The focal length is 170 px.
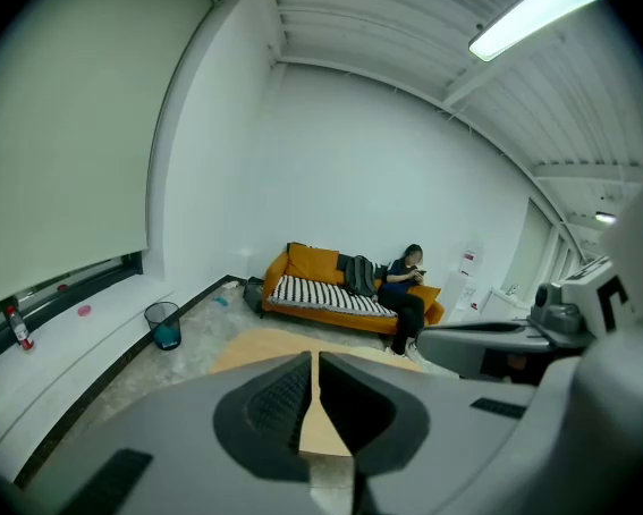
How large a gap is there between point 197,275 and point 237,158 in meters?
1.20

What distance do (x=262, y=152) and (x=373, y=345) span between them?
2323 mm

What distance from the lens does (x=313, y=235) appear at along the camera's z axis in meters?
1.88

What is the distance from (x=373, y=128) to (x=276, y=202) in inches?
53.51

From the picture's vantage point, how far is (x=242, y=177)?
1.70 metres

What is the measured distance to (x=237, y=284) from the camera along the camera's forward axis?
1.89 m

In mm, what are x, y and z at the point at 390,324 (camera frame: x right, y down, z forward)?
(626, 601, 1416)

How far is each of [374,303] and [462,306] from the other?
1.40 metres

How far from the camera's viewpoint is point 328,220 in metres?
1.85

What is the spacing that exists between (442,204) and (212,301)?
2785 mm

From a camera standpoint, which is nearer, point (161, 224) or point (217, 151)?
point (161, 224)

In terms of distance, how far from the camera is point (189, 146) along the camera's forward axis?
33.71 inches

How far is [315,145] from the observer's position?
65.59 inches

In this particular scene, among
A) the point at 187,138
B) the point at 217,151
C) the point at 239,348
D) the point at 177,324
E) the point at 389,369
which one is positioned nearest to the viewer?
the point at 389,369

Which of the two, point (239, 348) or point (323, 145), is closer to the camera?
point (239, 348)

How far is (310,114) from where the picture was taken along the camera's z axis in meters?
1.58

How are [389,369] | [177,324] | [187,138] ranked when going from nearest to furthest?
1. [389,369]
2. [187,138]
3. [177,324]

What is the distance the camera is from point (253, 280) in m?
1.97

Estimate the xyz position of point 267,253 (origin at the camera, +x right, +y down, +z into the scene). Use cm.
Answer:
(-63.1, -4.9, 192.6)

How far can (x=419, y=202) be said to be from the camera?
1.81m

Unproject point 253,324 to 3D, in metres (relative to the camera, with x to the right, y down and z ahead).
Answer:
(-0.592, 0.588, 1.359)

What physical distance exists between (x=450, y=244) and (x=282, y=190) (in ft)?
7.03
